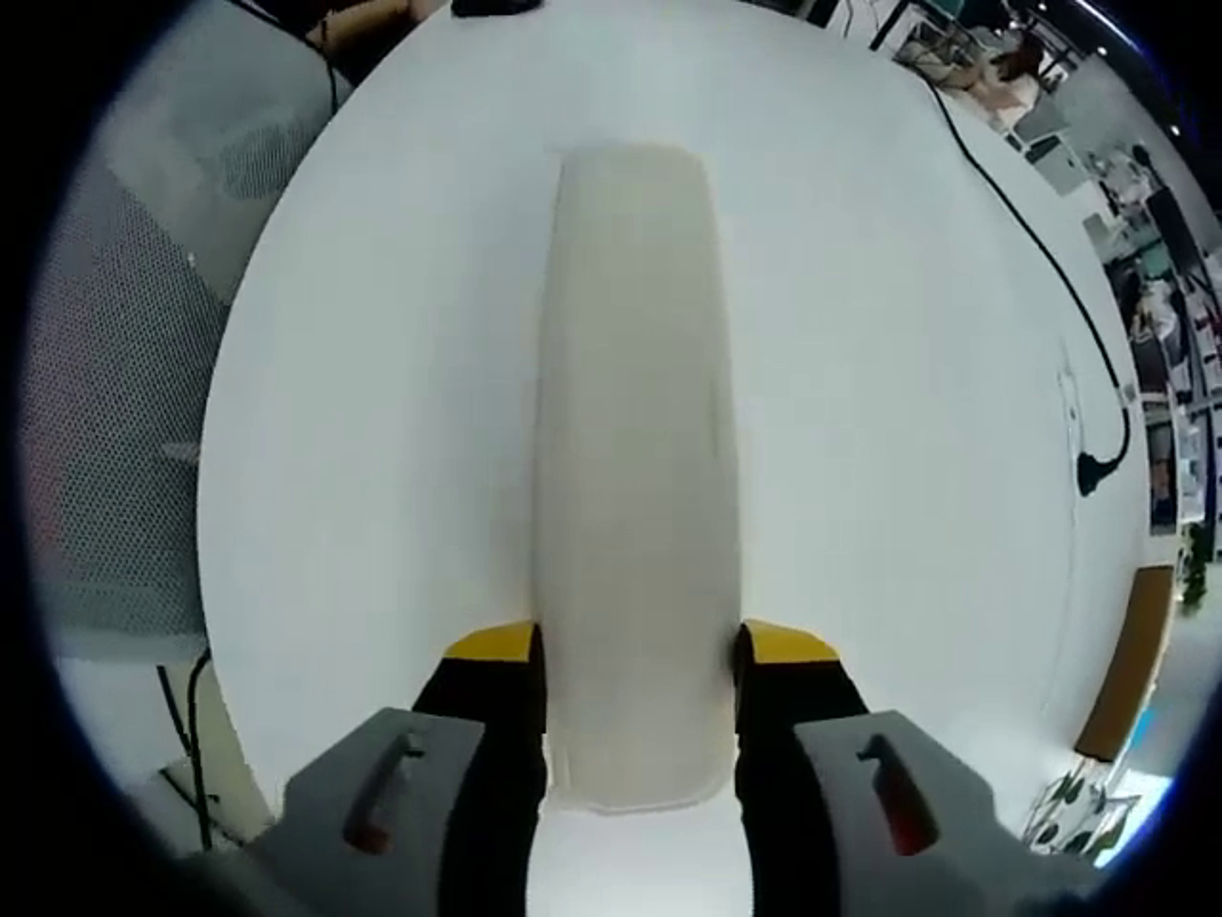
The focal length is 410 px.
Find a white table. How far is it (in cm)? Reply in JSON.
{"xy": [382, 383], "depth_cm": 12.8}
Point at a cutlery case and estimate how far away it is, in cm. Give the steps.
Position in the image: (634, 421)
Opposite edges: (535, 478), (737, 478)
Span in the image = 737 - 535 = 202 px
Physical span ~ 6.2 cm
Depth = focal length * physical span / span in the image = 410 * 6.2 / 202 = 12.6 cm
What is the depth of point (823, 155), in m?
0.175
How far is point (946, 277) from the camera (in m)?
0.172
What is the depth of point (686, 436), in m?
0.121
